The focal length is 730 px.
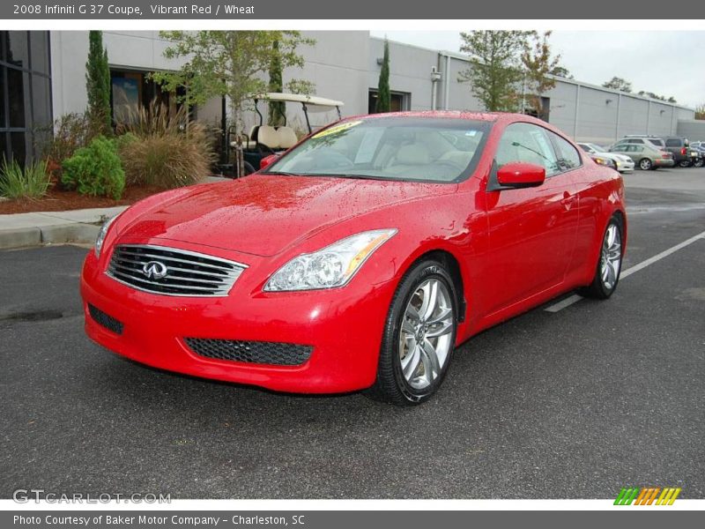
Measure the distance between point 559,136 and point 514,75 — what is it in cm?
2774

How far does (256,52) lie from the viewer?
560 inches

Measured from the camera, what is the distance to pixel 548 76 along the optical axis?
44.7 meters

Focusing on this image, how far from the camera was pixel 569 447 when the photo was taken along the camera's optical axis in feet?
10.8

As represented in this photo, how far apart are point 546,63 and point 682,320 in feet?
130

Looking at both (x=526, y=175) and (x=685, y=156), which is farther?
(x=685, y=156)

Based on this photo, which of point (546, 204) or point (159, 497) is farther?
point (546, 204)

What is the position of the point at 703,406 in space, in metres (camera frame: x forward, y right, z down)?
(3.87, 1.87, 0.75)

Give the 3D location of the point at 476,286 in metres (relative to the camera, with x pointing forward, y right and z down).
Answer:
(4.14, 0.71, 0.12)

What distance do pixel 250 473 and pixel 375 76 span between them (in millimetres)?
29133

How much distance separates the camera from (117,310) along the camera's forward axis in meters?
3.53

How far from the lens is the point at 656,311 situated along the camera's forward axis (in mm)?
5949

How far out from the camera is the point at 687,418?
12.1ft

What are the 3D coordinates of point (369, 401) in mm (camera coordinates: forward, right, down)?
(3826, 91, 722)

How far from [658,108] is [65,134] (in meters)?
67.8

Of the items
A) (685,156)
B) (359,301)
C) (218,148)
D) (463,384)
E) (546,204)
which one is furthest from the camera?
(685,156)

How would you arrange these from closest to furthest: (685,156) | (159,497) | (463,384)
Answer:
(159,497)
(463,384)
(685,156)

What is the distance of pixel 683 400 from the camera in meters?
3.93

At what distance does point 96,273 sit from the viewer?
3.80 meters

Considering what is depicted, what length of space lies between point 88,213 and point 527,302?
7.60 meters

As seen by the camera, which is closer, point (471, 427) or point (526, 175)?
point (471, 427)

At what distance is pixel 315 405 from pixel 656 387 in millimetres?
1960

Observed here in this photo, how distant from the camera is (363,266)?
333cm
